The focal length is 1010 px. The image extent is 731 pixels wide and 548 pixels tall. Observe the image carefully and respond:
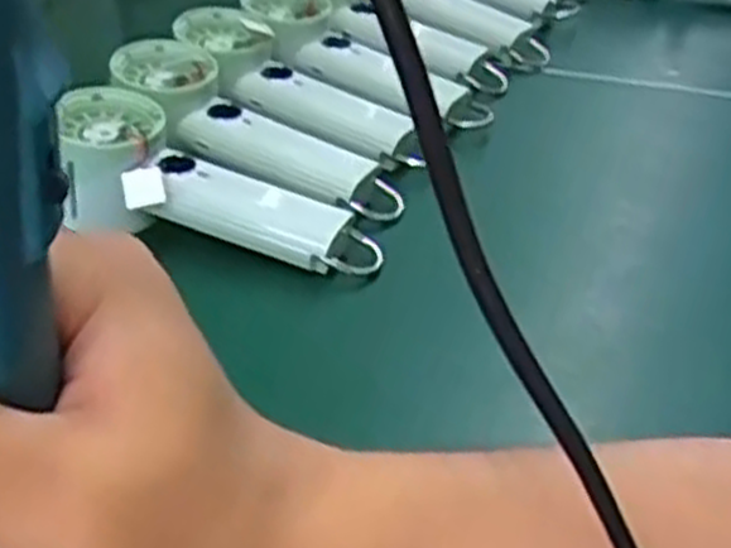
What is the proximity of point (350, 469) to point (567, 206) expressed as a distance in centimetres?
38.5

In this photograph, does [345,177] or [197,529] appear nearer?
[197,529]

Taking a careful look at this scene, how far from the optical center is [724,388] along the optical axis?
47.6 centimetres

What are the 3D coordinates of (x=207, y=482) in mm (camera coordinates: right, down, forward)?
(-32, 42, 203)

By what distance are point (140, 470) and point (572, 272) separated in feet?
1.239

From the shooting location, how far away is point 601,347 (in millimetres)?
498

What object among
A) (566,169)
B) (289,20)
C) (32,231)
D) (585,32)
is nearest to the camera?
(32,231)

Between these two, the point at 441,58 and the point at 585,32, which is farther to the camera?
the point at 585,32

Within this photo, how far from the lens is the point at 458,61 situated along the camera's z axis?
0.713 meters

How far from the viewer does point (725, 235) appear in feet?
1.805

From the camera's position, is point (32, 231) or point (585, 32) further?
point (585, 32)

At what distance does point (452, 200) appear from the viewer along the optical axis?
198mm

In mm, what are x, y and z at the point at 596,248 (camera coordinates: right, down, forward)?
(126, -14, 548)

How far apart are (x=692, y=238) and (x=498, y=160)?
0.441 feet

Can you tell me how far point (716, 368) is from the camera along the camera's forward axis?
48.2cm

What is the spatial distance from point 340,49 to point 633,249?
259 mm

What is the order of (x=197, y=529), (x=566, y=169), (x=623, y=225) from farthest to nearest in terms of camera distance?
(x=566, y=169)
(x=623, y=225)
(x=197, y=529)

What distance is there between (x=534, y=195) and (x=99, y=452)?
45.4cm

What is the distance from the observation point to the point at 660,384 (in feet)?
1.586

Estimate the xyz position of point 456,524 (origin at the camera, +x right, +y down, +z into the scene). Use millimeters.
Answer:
(22, 60, 241)

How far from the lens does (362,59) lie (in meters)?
0.696

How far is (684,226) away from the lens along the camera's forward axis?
563 millimetres

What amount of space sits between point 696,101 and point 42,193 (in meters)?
0.618
